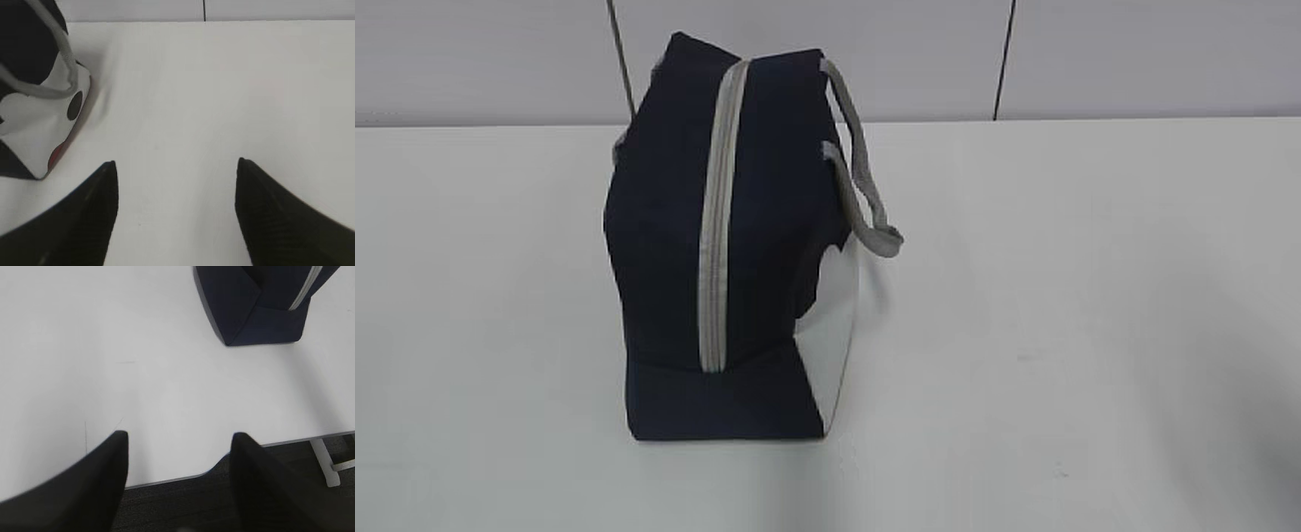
How much more forward travel do the fingers need to be level with the lunch bag at pixel (39, 127) (millimeters)? Just the number.
240
gripper has to go right for the lunch bag at pixel (39, 127)?
No.
